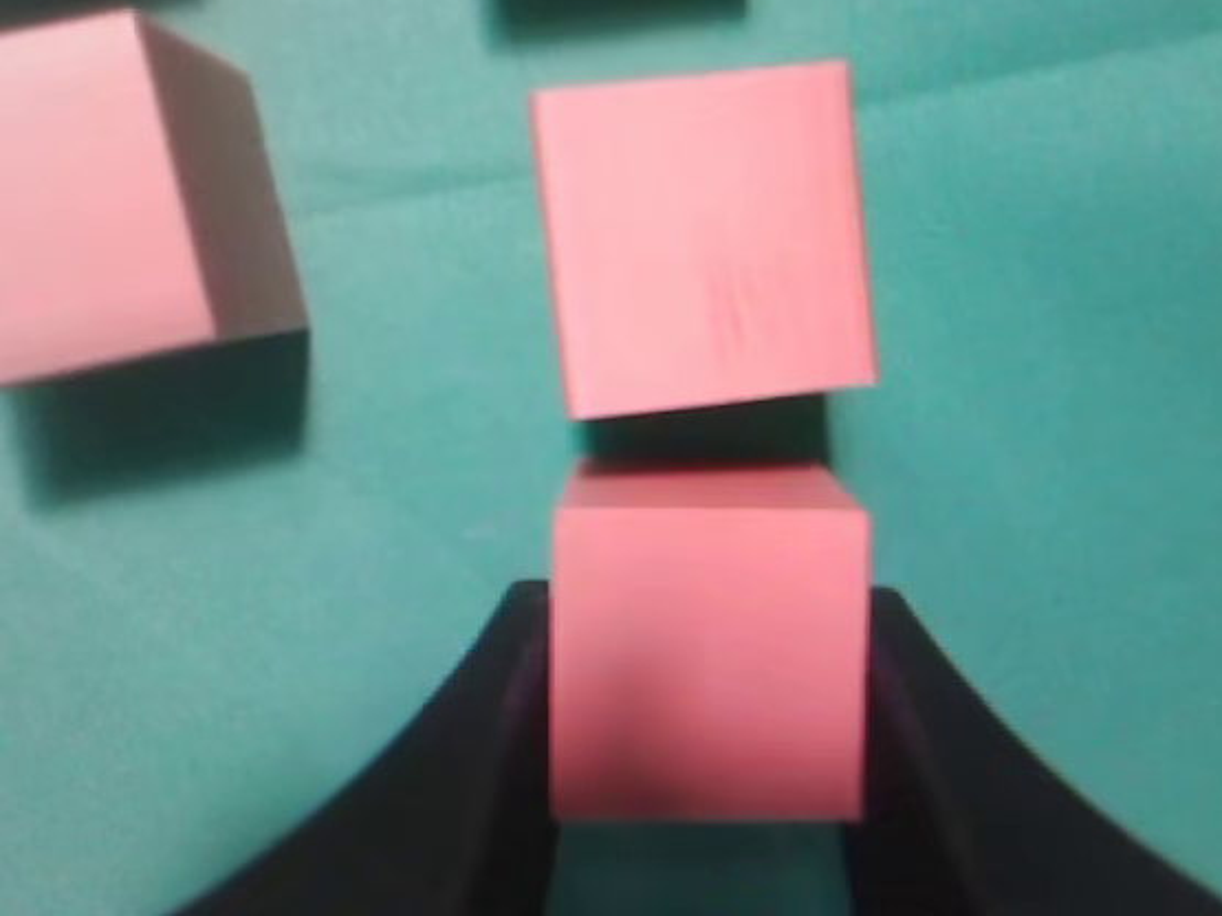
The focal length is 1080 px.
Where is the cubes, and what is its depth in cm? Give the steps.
Position in the image: (707, 641)
Edges: (710, 472), (710, 820)
Size in pixels = 820 - 472 = 348 px
Actual size ≈ 3.4 cm
Depth = focal length × actual size / size in pixels = 1080 × 3.4 / 348 = 10.6 cm
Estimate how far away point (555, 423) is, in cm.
13.0
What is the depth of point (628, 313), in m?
0.099
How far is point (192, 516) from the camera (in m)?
0.128
